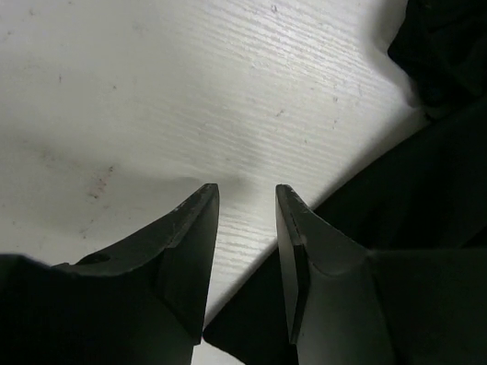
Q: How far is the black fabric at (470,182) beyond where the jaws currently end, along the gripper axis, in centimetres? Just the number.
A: 2.4
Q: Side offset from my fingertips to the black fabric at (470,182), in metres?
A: right 0.117
